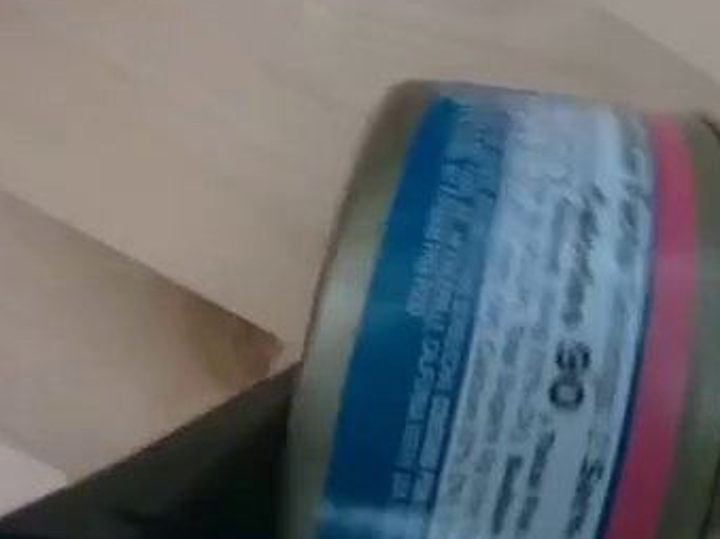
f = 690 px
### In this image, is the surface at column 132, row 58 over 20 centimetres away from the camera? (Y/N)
N

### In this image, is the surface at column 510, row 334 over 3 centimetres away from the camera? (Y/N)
Y

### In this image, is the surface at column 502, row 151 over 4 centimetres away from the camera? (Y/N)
Y

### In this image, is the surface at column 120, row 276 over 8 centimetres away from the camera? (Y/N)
Y

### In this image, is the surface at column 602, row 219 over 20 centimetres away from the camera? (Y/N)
N

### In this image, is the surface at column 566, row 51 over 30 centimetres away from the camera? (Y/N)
N

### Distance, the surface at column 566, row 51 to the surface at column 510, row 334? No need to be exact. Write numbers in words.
nine centimetres

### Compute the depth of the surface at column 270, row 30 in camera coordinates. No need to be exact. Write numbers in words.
fifteen centimetres

